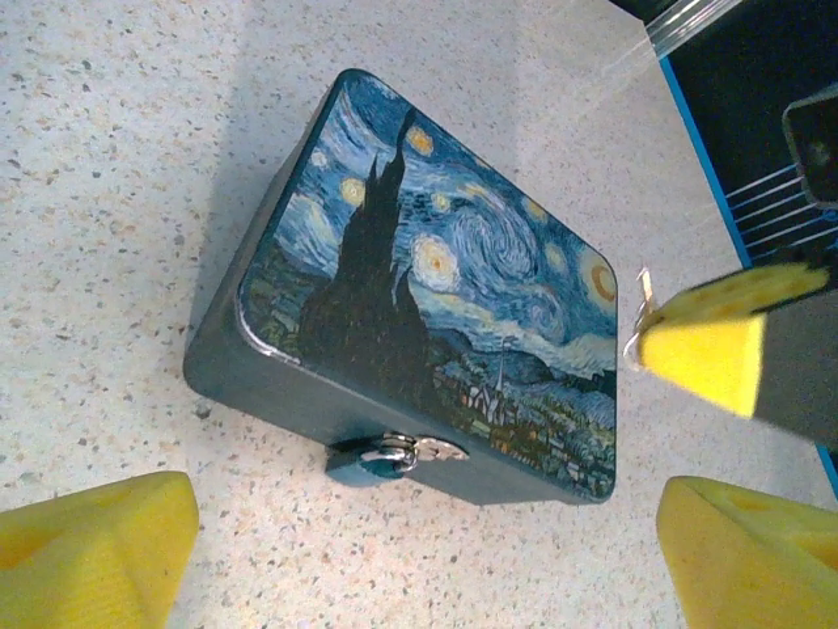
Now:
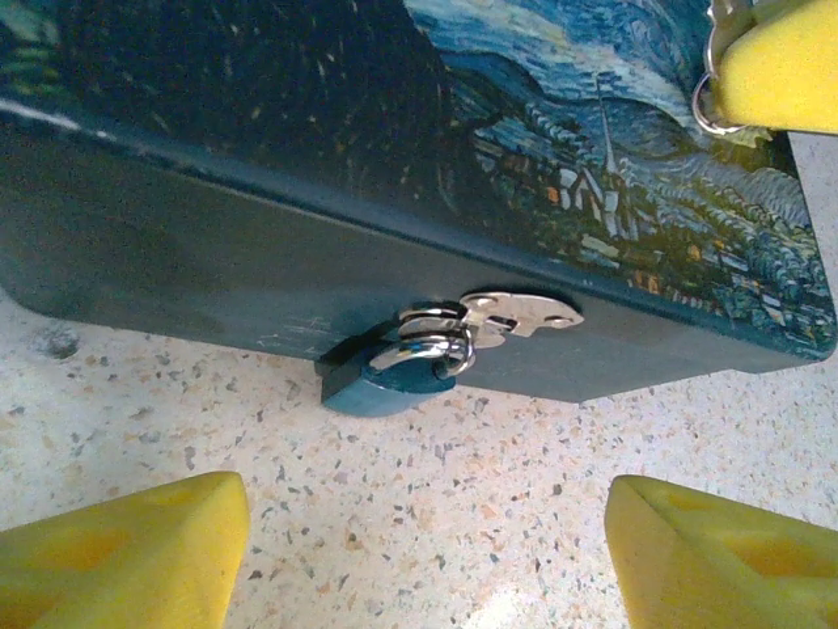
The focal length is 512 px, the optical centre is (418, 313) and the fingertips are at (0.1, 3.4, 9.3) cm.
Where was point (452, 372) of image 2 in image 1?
[403, 469]
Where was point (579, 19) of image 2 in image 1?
[502, 307]
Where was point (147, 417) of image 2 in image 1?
[235, 460]
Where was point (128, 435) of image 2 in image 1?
[224, 468]
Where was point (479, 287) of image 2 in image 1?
[423, 434]
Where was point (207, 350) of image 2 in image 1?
[272, 428]
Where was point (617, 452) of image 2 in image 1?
[499, 545]
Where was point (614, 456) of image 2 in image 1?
[497, 547]
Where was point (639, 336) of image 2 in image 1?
[500, 471]
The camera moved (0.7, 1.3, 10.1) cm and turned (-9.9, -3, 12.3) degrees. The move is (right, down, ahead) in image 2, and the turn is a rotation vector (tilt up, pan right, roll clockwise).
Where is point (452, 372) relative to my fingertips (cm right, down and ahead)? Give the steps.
In image 1: (403, 469)
Lens distortion: small
With the camera's turn undone = (403, 469) rotated by (9.9, 3, -12.3) degrees = (453, 374)
Shift in y = 374 − 372 = 2 px, too small to triangulate
Estimated depth ≈ 11.0 cm
Right of the camera = (x − centre x) × depth ÷ focal length = (452 − 418) × 11.0 ÷ 512 = 0.7 cm
Down from the camera = (y − centre y) × depth ÷ focal length = (372 − 313) × 11.0 ÷ 512 = 1.3 cm
Offset = (right, down, depth) − fingertips = (0.7, 1.3, 11.0) − (0.1, 3.4, 9.3) = (0.6, -2.1, 1.7) cm
Between the fingers? no
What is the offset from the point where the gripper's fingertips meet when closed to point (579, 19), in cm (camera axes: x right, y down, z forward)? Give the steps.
In image 1: (502, 307)
Lens distortion: small
With the camera's turn undone = (502, 307) rotated by (9.9, 3, -12.3) degrees = (519, 196)
Shift in y = 196 − 19 = 177 px
Pixels from centre = 196 − 313 = -117 px
Depth = (focal length × move down − pixels from centre × move ahead) ÷ shift = (512 × 1.3 − (-117) × 10.1) ÷ 177 = (665.6 − (-1181.7)) ÷ 177 = 1847.3 ÷ 177 = 10.4 cm
Right of the camera = (x − centre x) × depth ÷ focal length = (579 − 418) × 10.4 ÷ 512 = 3.3 cm
Down from the camera = (y − centre y) × depth ÷ focal length = (19 − 313) × 10.4 ÷ 512 = -6.0 cm
Offset = (right, down, depth) − fingertips = (3.3, -6.0, 10.4) − (0.1, 3.4, 9.3) = (3.2, -9.4, 1.1) cm
Between the fingers? no
